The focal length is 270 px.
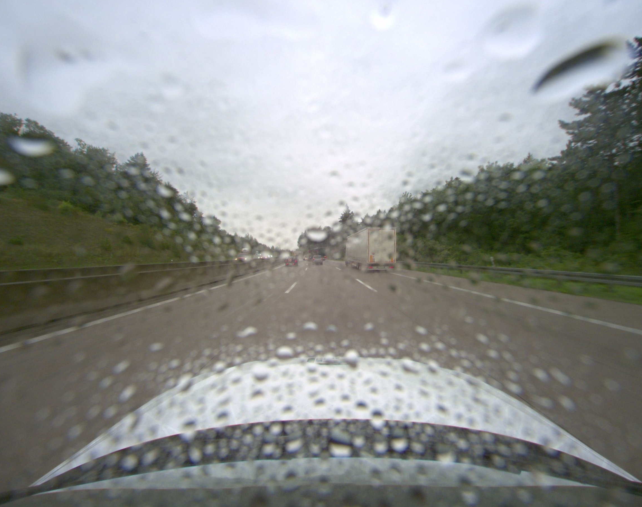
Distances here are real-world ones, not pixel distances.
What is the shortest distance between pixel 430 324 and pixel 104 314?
29.3 ft

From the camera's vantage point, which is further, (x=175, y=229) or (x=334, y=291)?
(x=175, y=229)

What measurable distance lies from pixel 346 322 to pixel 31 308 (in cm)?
727

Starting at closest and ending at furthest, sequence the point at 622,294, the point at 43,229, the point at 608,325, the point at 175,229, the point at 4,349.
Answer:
the point at 4,349 < the point at 608,325 < the point at 622,294 < the point at 43,229 < the point at 175,229

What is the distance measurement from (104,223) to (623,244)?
66969 mm

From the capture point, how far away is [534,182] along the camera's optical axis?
32.8 m

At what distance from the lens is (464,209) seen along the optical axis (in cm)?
4839

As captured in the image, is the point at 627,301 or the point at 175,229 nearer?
the point at 627,301

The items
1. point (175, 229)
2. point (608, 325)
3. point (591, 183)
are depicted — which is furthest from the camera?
point (175, 229)

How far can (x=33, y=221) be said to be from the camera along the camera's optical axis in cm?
3610

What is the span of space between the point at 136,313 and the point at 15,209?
44.9 meters

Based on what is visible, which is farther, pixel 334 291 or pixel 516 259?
pixel 516 259

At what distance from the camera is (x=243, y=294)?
1132 cm

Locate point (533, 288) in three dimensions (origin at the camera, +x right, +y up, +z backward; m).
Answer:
(9.18, -1.48, -11.55)

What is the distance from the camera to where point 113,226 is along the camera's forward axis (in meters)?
52.9

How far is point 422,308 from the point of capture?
7.58m

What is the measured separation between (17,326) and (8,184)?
76154mm

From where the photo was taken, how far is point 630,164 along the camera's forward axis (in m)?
20.9

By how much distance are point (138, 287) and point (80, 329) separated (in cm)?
402

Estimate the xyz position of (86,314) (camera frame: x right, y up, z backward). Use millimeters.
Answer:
(-6467, -1668, -7618)

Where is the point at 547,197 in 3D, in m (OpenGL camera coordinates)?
(24.76, 6.02, -29.15)

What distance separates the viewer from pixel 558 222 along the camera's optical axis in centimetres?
2615

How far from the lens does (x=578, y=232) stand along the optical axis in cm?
2393
